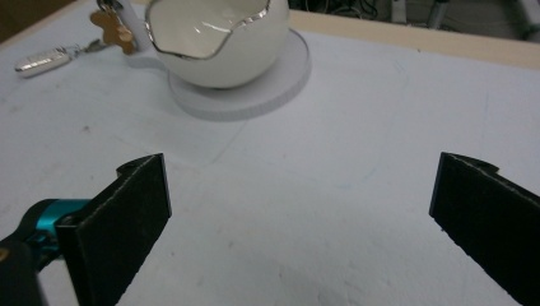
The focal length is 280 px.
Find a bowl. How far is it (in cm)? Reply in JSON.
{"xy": [242, 23], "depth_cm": 21.8}
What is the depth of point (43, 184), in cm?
26.4
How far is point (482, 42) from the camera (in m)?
0.32
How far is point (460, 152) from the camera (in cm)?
22.5
